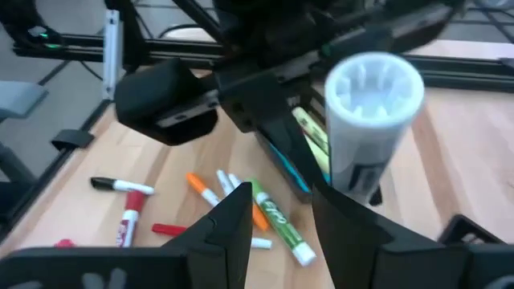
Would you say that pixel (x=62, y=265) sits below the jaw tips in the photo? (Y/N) Y.
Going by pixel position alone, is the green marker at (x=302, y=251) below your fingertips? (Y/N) Y.
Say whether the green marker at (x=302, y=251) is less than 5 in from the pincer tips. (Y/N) N.
